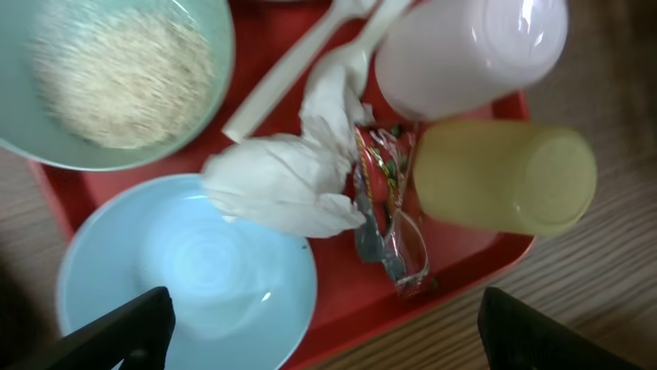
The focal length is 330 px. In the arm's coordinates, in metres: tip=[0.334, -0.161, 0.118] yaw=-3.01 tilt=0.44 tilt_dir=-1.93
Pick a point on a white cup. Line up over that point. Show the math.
White cup: at (468, 49)
Where the gripper would land: (293, 239)
Gap right in the picture ≈ 0.076 m
Gap up in the picture ≈ 0.093 m
Picture right, in the arm's axes = (cos(yaw), sin(yaw)) = (cos(-3.01), sin(-3.01)) = (-0.991, -0.131)
Picture up, in the arm's axes = (-sin(yaw), cos(yaw)) = (0.131, -0.991)
Move = gap right * picture right + gap up * picture up = 0.076 * (-0.991, -0.131) + 0.093 * (0.131, -0.991) = (-0.063, -0.102) m
Goal = tip + move = (0.334, -0.161) + (-0.063, -0.102) = (0.271, -0.263) m
Distance to move = sqrt((-0.063)^2 + (-0.102)^2) = 0.120 m
Lined up before moving (within 0.02 m)? 0.120 >= 0.02, so no
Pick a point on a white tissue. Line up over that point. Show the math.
White tissue: at (274, 179)
Where the gripper would land: (293, 239)
Gap right in the picture ≈ -0.011 m
Gap up in the picture ≈ 0.033 m
Picture right, in the arm's axes = (cos(yaw), sin(yaw)) = (cos(-3.01), sin(-3.01)) = (-0.991, -0.131)
Picture up, in the arm's axes = (-sin(yaw), cos(yaw)) = (0.131, -0.991)
Move = gap right * picture right + gap up * picture up = -0.011 * (-0.991, -0.131) + 0.033 * (0.131, -0.991) = (0.015, -0.031) m
Goal = tip + move = (0.334, -0.161) + (0.015, -0.031) = (0.349, -0.192) m
Distance to move = sqrt(0.015^2 + (-0.031)^2) = 0.034 m
Lined up before moving (within 0.02 m)? 0.034 >= 0.02, so no
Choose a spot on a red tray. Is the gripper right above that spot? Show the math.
Red tray: at (361, 308)
Where the gripper would land: (293, 239)
Gap right in the picture ≈ 0.055 m
Gap up in the picture ≈ -0.065 m
Picture right, in the arm's axes = (cos(yaw), sin(yaw)) = (cos(-3.01), sin(-3.01)) = (-0.991, -0.131)
Picture up, in the arm's axes = (-sin(yaw), cos(yaw)) = (0.131, -0.991)
Move = gap right * picture right + gap up * picture up = 0.055 * (-0.991, -0.131) + (-0.065) * (0.131, -0.991) = (-0.063, 0.057) m
Goal = tip + move = (0.334, -0.161) + (-0.063, 0.057) = (0.271, -0.104) m
Distance to move = sqrt((-0.063)^2 + 0.057^2) = 0.085 m
Lined up (within 0.02 m)? 0.085 >= 0.02, so no
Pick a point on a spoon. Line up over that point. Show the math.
Spoon: at (352, 56)
Where the gripper would land: (293, 239)
Gap right in the picture ≈ 0.040 m
Gap up in the picture ≈ 0.107 m
Picture right, in the arm's axes = (cos(yaw), sin(yaw)) = (cos(-3.01), sin(-3.01)) = (-0.991, -0.131)
Picture up, in the arm's axes = (-sin(yaw), cos(yaw)) = (0.131, -0.991)
Move = gap right * picture right + gap up * picture up = 0.040 * (-0.991, -0.131) + 0.107 * (0.131, -0.991) = (-0.026, -0.111) m
Goal = tip + move = (0.334, -0.161) + (-0.026, -0.111) = (0.308, -0.272) m
Distance to move = sqrt((-0.026)^2 + (-0.111)^2) = 0.114 m
Lined up before moving (within 0.02 m)? 0.114 >= 0.02, so no
